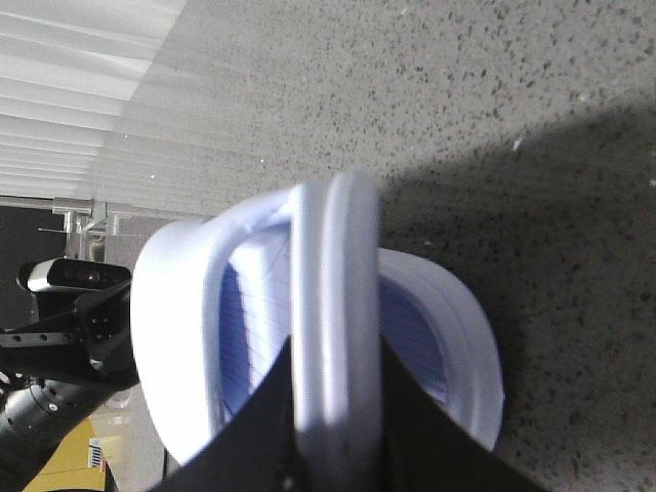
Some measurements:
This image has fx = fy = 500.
the spot at pixel (503, 309) z distance from camera: 167 mm
nearer of the spot at pixel (289, 445) and the spot at pixel (534, 344): The spot at pixel (289, 445)
distance from the spot at pixel (40, 388) to the spot at pixel (470, 270): 314 mm
